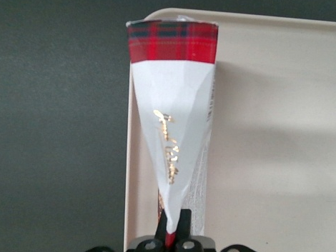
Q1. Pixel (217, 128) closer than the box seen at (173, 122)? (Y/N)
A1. N

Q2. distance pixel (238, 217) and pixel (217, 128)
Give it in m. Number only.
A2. 0.088

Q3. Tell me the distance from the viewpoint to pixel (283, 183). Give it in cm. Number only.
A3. 25.0

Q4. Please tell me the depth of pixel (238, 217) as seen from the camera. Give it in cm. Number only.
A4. 25.6

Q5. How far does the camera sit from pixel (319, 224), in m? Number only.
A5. 0.252

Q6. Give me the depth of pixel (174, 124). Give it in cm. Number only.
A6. 12.6

